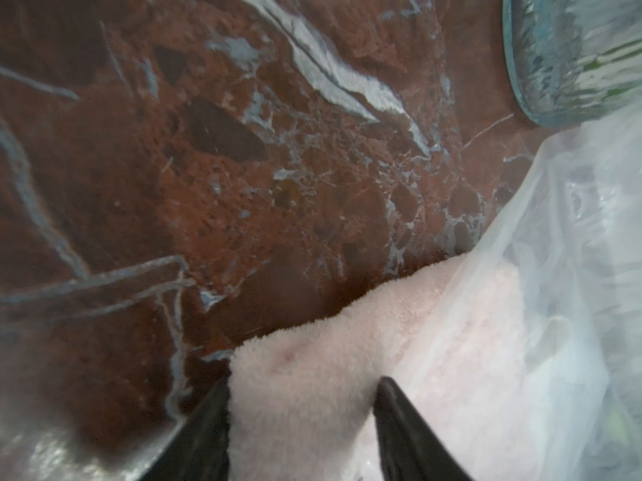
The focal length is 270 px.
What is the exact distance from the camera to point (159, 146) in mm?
76

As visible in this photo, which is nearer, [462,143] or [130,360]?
[130,360]

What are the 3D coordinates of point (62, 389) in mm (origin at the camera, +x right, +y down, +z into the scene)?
(-71, 38, 70)

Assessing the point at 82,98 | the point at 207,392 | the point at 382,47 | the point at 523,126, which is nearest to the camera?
the point at 82,98

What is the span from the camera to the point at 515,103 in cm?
18.1

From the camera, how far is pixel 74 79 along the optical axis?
6.5 cm

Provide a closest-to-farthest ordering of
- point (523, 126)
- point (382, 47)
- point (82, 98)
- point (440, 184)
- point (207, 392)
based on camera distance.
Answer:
point (82, 98)
point (207, 392)
point (382, 47)
point (440, 184)
point (523, 126)

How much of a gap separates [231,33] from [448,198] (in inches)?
5.03

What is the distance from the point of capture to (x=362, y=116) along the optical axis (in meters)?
0.115

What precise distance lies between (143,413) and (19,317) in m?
0.042

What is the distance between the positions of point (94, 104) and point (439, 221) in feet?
0.500

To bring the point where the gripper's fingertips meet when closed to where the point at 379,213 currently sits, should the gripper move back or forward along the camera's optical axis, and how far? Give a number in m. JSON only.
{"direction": "forward", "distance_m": 0.032}

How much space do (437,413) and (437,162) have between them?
0.112 meters

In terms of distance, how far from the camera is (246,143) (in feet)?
0.296

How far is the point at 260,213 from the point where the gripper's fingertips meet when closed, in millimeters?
61

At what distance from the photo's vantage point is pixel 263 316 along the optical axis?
0.101 metres

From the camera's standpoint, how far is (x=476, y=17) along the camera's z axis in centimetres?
14.9

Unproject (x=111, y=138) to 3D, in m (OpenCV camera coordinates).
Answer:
(-0.057, -0.026, 0.070)

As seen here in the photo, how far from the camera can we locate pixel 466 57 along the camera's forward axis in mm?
148

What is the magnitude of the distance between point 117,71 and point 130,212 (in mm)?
35

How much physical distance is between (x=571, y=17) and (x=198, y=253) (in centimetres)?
23.9

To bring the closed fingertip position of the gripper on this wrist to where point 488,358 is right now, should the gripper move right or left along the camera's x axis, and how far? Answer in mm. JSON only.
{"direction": "right", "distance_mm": 87}

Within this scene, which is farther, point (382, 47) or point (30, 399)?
point (382, 47)

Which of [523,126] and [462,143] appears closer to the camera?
[462,143]

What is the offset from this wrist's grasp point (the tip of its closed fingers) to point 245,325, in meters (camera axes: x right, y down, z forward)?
(-0.022, -0.021, 0.002)

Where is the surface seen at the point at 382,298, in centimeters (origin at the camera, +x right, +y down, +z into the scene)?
(2.3, 2.1, 10.6)

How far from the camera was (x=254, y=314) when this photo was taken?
0.325 feet
